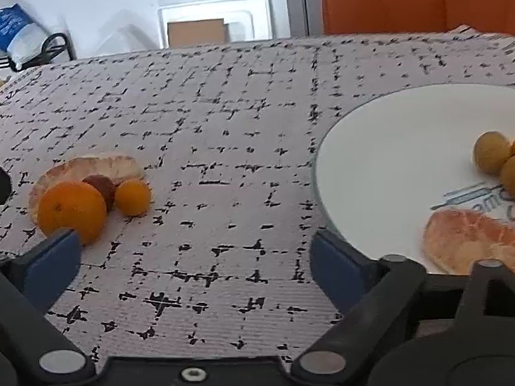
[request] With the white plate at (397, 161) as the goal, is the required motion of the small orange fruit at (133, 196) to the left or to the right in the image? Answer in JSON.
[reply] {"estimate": "right"}
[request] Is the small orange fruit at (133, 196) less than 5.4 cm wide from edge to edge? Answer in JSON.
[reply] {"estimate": true}
